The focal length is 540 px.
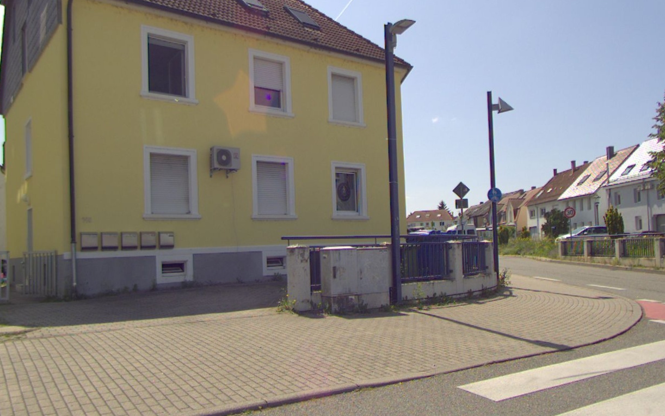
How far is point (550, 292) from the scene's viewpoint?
12.9m

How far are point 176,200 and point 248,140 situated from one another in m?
2.81

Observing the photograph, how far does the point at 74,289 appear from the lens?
12094 mm

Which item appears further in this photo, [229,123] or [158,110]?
[229,123]

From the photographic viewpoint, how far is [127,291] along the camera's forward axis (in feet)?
39.9

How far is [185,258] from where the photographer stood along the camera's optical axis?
1405cm

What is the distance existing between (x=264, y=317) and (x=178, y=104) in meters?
8.01

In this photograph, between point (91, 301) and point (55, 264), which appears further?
point (55, 264)

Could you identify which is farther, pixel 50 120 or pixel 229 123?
pixel 229 123

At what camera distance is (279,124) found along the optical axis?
53.7 ft

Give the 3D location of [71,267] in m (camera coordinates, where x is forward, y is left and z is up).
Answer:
(12.10, 6.12, -1.33)

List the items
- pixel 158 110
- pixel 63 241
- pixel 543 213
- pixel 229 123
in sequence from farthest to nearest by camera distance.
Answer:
pixel 543 213 → pixel 229 123 → pixel 158 110 → pixel 63 241

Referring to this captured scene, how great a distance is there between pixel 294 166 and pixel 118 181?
215 inches

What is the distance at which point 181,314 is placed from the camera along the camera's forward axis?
8.34 m

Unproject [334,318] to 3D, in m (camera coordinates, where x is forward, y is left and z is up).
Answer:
(8.22, -0.02, -1.64)

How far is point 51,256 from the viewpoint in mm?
12604

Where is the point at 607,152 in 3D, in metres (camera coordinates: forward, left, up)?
(73.00, -35.84, 6.97)

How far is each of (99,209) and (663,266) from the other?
20.6 m

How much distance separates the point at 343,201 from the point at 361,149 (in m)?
1.84

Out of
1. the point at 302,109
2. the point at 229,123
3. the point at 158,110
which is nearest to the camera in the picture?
the point at 158,110

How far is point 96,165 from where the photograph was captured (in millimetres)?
12789

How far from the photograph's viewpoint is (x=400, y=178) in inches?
767

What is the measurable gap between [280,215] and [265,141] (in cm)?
219
